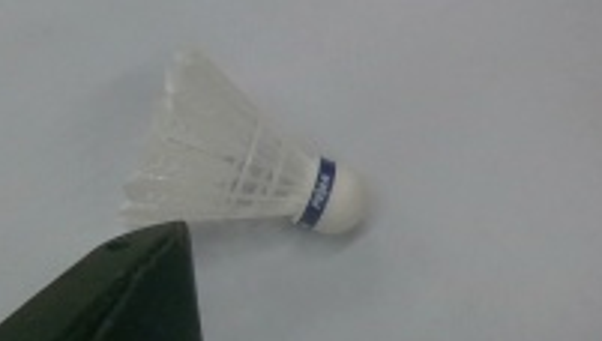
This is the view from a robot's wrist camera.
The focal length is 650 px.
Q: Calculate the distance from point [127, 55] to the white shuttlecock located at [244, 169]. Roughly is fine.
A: About 0.09m
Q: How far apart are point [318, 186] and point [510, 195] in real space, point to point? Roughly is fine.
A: About 0.09m
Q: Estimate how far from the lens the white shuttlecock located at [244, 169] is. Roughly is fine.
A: About 0.21m
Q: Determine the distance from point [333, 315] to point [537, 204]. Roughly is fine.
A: About 0.10m
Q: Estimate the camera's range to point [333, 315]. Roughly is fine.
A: About 0.23m
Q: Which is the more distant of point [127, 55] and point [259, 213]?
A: Point [127, 55]
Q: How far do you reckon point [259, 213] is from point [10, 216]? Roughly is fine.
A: About 0.09m
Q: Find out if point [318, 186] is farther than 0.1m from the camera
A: Yes
